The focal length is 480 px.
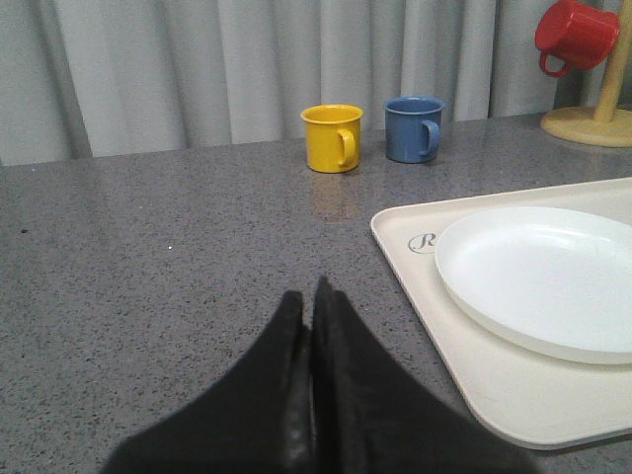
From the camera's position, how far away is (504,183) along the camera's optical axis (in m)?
0.555

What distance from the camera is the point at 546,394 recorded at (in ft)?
0.944

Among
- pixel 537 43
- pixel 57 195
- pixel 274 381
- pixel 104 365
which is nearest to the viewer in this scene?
pixel 274 381

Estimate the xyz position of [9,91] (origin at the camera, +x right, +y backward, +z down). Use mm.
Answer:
(-400, -635, -161)

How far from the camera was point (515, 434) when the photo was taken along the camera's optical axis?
259mm

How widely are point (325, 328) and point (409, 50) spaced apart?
66.7cm

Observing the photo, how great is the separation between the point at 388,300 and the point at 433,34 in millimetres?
470

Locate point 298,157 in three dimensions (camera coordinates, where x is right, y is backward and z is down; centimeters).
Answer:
(-2.5, -66.1, -7.9)

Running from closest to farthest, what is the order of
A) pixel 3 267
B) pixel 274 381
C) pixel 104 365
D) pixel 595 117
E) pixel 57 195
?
pixel 274 381 → pixel 104 365 → pixel 3 267 → pixel 57 195 → pixel 595 117

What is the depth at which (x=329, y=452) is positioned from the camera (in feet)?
0.264

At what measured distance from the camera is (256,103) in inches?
27.46

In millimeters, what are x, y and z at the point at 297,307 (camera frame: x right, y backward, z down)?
(-4, -110, 21)

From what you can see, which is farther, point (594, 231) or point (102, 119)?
point (102, 119)

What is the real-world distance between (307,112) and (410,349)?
37.3 cm

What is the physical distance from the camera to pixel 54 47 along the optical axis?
64.1 centimetres

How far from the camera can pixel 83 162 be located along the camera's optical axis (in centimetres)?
68.0

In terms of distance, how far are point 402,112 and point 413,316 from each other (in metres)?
0.313

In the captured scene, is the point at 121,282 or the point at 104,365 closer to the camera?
the point at 104,365

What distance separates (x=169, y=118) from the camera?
0.687 meters

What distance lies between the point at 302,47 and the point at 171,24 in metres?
0.178

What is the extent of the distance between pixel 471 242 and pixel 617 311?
120 mm

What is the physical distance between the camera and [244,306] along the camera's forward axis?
1.229 feet

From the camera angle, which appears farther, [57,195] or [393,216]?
[57,195]
